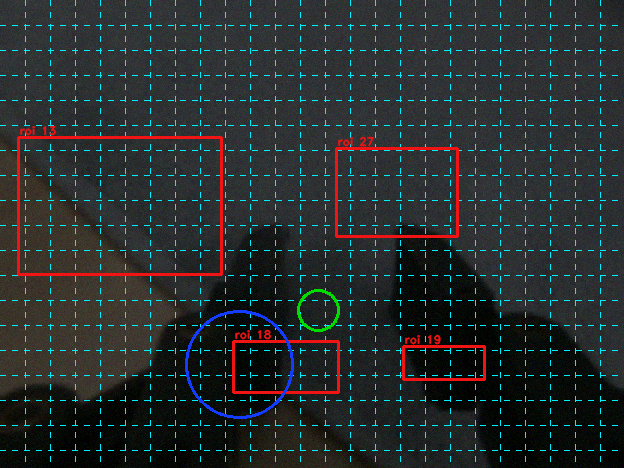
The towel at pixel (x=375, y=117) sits 17.7 cm from the camera.
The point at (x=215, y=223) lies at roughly 12.6 cm from the camera.
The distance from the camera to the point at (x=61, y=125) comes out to 13.1 cm.
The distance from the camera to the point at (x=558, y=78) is 21.4 cm.
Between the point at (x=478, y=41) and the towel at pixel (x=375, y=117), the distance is 8.7 cm.
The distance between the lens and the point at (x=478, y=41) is 21.7 cm.
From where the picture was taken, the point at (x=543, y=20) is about 23.6 cm away.
